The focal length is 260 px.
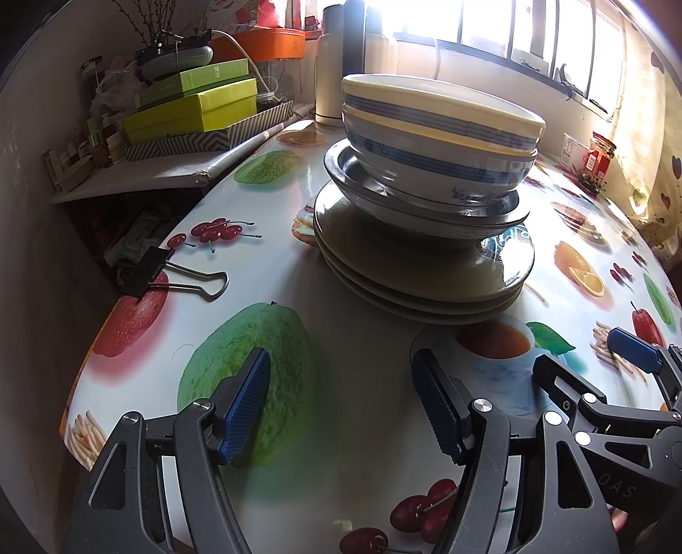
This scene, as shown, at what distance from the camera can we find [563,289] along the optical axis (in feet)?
0.503

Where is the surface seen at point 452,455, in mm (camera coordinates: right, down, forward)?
(35, 53, 63)

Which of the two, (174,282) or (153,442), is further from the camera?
(174,282)

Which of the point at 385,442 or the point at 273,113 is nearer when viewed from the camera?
the point at 385,442

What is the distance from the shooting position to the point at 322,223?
0.470 ft

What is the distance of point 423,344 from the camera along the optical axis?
130 millimetres

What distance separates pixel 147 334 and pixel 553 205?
444mm

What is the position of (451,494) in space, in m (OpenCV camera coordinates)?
(0.048, 0.090, 0.078)

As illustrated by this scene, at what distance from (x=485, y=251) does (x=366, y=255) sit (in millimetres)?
72

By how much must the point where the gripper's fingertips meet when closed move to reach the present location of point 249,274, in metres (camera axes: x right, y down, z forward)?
(-0.058, -0.042, 0.031)

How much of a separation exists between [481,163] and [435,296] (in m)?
0.061

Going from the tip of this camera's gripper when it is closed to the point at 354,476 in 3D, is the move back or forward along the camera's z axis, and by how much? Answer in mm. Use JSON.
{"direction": "back", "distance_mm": 43}

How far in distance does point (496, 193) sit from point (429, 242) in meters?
0.044

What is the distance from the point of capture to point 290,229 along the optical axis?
7.52 inches

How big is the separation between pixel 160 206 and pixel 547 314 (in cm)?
80.6

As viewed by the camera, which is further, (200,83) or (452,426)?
(200,83)

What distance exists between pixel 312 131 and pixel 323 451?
418 mm

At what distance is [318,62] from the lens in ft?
1.052

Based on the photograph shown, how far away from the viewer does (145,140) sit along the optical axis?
13.73 inches

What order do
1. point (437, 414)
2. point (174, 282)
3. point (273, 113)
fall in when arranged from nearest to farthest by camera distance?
point (437, 414)
point (174, 282)
point (273, 113)

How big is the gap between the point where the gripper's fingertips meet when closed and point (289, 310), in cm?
3.7

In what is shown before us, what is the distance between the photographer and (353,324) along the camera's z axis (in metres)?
0.139

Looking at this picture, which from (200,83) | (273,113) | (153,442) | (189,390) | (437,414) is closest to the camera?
(153,442)

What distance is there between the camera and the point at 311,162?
272 millimetres

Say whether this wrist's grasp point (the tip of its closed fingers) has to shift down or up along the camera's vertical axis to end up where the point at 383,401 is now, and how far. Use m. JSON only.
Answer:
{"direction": "down", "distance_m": 0.019}

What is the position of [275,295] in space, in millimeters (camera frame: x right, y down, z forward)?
(-37, 5, 151)

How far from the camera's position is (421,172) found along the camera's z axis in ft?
0.313
